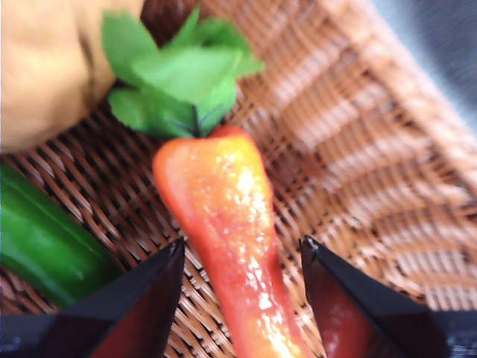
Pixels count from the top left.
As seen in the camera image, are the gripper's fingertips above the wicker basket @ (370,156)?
No.
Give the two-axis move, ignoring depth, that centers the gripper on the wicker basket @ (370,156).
Approximately 2 inches to the right and 1 inch up.
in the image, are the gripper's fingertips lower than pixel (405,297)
No.
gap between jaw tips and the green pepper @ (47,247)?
Estimated at 3 inches.
